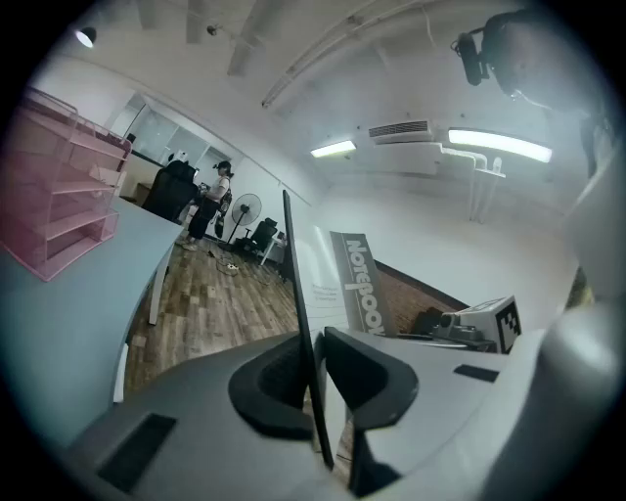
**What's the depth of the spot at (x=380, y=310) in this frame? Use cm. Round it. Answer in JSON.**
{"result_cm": 14}

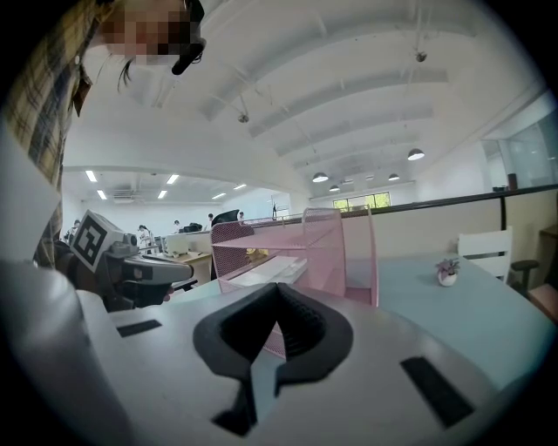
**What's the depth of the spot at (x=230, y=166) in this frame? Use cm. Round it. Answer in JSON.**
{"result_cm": 305}

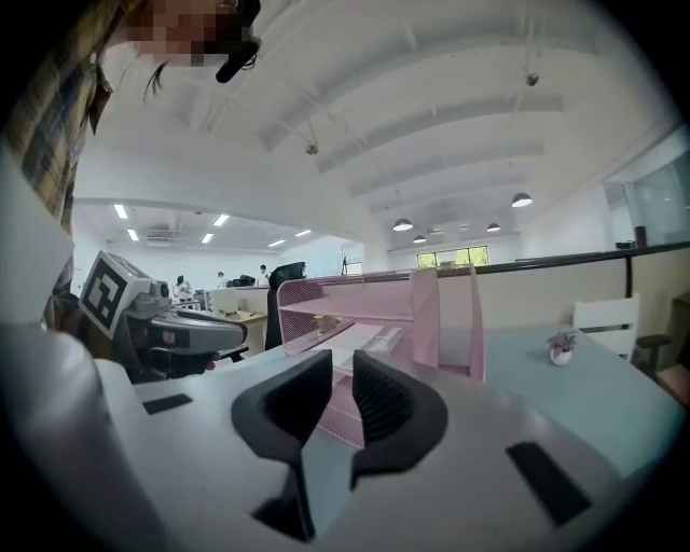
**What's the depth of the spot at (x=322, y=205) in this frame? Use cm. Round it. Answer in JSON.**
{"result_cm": 367}

